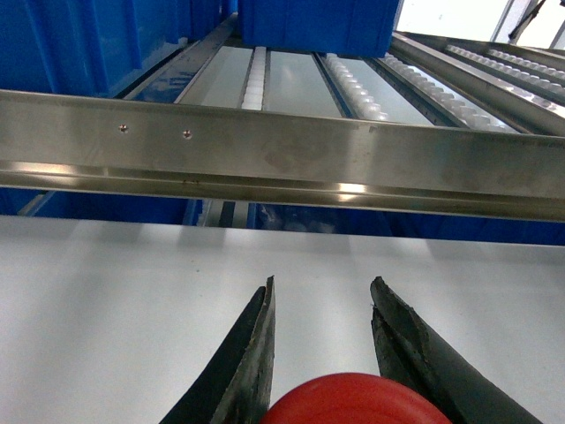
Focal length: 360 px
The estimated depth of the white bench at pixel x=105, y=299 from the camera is 0.36 m.
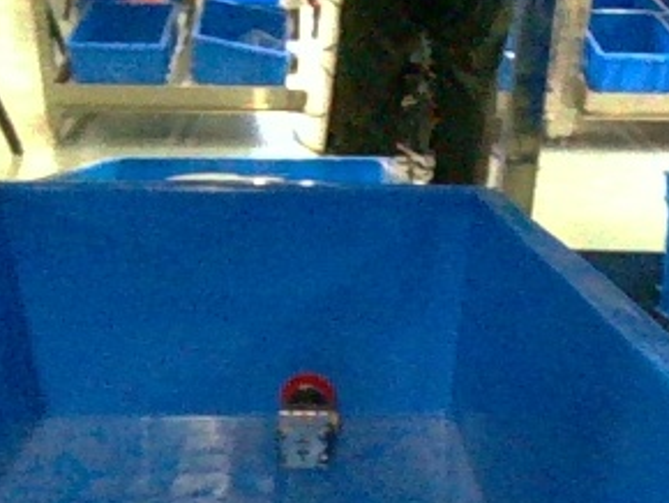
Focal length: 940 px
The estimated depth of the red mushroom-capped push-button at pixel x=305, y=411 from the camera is 0.60 m.
